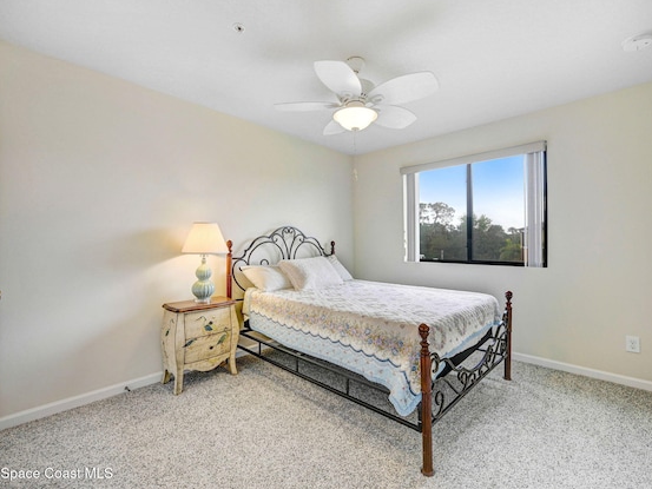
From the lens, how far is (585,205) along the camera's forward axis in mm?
2870

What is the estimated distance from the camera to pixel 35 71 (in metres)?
2.27

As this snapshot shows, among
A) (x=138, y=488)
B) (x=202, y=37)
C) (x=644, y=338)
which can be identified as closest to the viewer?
(x=138, y=488)

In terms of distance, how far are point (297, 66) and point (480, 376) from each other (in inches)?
104

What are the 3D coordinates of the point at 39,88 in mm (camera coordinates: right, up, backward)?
(-2008, 1091, -2287)

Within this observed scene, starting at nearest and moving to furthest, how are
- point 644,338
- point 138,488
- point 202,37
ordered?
1. point 138,488
2. point 202,37
3. point 644,338

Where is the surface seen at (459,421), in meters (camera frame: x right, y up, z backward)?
(0.91, -1.21, -2.18)

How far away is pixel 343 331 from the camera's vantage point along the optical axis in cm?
229

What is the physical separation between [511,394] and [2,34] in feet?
14.4

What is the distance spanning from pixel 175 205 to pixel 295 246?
1503 millimetres

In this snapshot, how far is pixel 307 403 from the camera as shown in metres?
2.45

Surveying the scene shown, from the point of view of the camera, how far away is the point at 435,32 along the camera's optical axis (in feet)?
6.55

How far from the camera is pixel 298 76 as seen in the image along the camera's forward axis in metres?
2.50

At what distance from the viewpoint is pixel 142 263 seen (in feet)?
9.04

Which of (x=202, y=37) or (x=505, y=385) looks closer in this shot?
(x=202, y=37)

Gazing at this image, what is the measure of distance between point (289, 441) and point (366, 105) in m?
2.24

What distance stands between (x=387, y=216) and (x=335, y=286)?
1445 millimetres

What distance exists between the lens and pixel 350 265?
15.6ft

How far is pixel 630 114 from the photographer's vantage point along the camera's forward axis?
265 centimetres

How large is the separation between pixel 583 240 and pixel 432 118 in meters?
1.82

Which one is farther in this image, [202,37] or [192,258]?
[192,258]

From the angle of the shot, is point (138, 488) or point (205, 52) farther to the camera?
point (205, 52)

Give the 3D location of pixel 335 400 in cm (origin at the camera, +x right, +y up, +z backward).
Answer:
(7, -121, -250)
